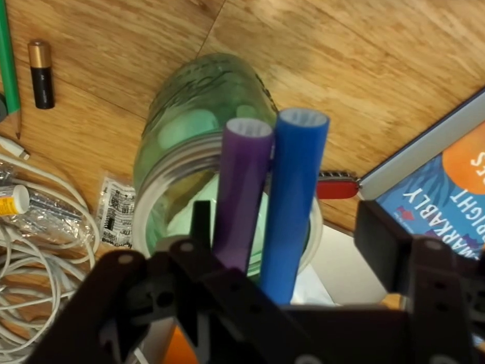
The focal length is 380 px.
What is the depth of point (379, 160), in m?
0.34
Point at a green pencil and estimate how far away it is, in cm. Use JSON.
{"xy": [4, 53], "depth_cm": 28.0}
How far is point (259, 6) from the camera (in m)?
0.28
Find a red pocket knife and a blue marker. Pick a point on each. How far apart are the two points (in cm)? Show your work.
Red pocket knife: at (338, 187), depth ≈ 33.9 cm
Blue marker: at (295, 187), depth ≈ 13.4 cm
Offset in the image plane ≈ 8.3 cm
Depth offset = 33.9 - 13.4 = 20.5 cm
Total distance = √(offset in the image plane² + depth offset²) = √(8.3² + 20.5²) = 22.1 cm
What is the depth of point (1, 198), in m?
0.31
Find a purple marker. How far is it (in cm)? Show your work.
Pixel: (241, 187)
Edge pixels: (217, 190), (261, 198)
Size in pixels = √((261 - 217)² + (198 - 190)²) = 45 px
Actual size ≈ 1.6 cm
Distance from the camera = focal length × actual size / size in pixels = 380 × 1.6 / 45 = 13.5 cm
